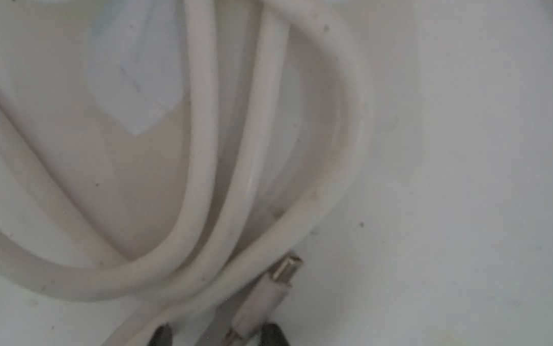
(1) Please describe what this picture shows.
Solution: The picture shows a looped white cable and a small metal-tipped connector on a pale surface, with dark gripper tips visible at the bottom edge.
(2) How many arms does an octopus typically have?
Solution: Eight arms
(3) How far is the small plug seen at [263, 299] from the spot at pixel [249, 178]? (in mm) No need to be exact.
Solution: 34mm
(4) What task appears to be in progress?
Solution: The gripper appears to be grasping or handling a cable connector.
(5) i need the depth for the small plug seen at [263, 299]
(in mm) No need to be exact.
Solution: 101mm
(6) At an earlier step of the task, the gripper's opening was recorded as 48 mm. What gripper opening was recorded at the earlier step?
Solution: 48 mm
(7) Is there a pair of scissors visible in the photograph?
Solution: No, there are no scissors visible.
